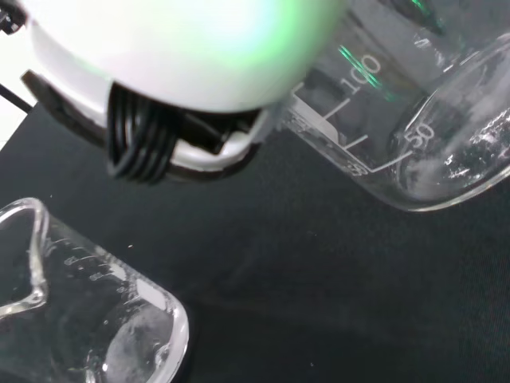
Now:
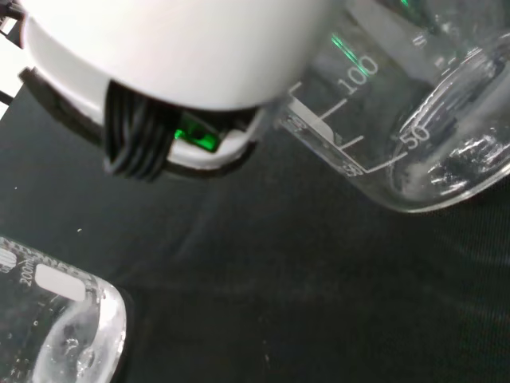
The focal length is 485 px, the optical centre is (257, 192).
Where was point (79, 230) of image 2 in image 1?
[130, 246]
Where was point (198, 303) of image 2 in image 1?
[251, 320]
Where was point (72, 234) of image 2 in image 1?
[124, 248]
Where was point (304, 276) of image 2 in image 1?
[340, 310]
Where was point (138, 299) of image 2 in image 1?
[196, 311]
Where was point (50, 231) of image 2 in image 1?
[99, 243]
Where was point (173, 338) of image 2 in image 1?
[231, 345]
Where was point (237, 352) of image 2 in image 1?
[286, 359]
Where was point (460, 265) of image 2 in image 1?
[451, 316]
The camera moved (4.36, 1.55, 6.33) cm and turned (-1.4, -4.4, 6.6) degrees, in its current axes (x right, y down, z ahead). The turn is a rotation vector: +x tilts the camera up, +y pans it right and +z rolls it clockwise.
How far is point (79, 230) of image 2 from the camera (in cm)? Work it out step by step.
In image 1: (130, 246)
Lens distortion: small
Corrected for the turn = (130, 246) rotated by (1.4, 4.4, -6.6) degrees = (175, 245)
Parallax in x = 175 - 79 = 96 px
Pixels from centre = 175 - 257 = -82 px
Depth = (focal length * move right - pixels from centre * move ahead) / parallax = (485 * 4.36 - (-82) * 6.33) / 96 = (2114.6 - (-519.06)) / 96 = 2633.66 / 96 = 27.4 cm
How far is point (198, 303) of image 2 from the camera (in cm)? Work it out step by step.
In image 1: (251, 320)
Lens distortion: small
Corrected for the turn = (251, 320) rotated by (1.4, 4.4, -6.6) degrees = (302, 306)
Parallax in x = 302 - 198 = 104 px
Pixels from centre = 302 - 257 = 45 px
Depth = (focal length * move right - pixels from centre * move ahead) / parallax = (485 * 4.36 - 45 * 6.33) / 104 = (2114.6 - 284.85) / 104 = 1829.75 / 104 = 17.6 cm
